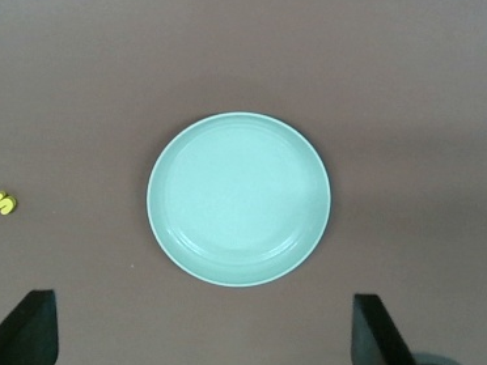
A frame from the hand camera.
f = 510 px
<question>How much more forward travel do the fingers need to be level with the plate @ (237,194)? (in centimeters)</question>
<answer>Approximately 39.7 centimeters</answer>
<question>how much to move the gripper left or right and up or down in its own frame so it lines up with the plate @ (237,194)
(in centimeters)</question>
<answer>Right: 0.9 centimeters and down: 6.8 centimeters</answer>
